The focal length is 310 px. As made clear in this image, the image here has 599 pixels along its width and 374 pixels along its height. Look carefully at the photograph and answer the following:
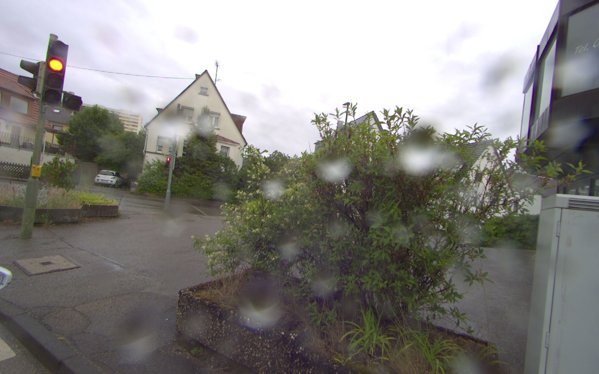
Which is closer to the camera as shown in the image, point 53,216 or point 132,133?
point 53,216

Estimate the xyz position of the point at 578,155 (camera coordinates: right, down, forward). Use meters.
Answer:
(7.80, -1.07, 8.65)

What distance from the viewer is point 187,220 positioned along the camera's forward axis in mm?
10390

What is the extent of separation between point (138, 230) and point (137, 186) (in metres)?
17.9

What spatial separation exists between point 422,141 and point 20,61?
6.80m

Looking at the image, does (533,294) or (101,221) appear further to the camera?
(101,221)

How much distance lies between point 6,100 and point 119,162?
390 inches

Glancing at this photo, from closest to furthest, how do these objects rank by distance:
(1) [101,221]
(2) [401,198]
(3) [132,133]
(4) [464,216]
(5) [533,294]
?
(2) [401,198], (4) [464,216], (5) [533,294], (1) [101,221], (3) [132,133]

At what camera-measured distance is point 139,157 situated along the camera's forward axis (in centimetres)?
2932

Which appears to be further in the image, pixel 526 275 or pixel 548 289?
pixel 526 275

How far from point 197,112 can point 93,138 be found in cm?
1752

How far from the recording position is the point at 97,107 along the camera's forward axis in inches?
1482

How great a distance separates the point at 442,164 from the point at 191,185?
24.0 m

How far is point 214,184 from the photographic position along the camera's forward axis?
81.6ft

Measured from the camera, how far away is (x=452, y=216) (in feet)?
7.42

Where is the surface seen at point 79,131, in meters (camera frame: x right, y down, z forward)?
(-25.56, -7.12, 35.57)

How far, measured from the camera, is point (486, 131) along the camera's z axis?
2549 mm

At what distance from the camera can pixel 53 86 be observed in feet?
17.6

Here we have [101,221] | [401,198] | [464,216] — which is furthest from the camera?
[101,221]

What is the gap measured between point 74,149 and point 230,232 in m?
36.9

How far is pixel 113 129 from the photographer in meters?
37.3

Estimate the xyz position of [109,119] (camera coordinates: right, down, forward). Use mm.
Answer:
(-23495, -8979, 37759)

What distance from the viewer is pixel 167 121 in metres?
26.5
